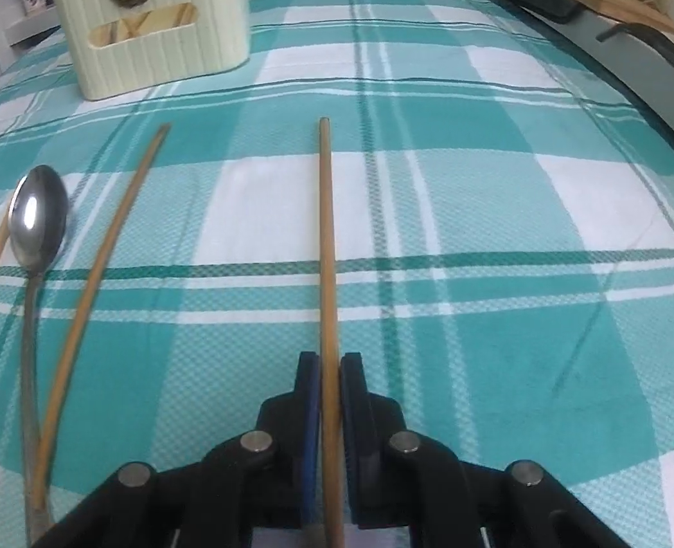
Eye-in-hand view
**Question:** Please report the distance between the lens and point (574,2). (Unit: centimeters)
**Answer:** 28.8 centimetres

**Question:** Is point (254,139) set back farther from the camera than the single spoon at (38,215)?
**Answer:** yep

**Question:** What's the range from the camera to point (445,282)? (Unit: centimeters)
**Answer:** 14.9 centimetres

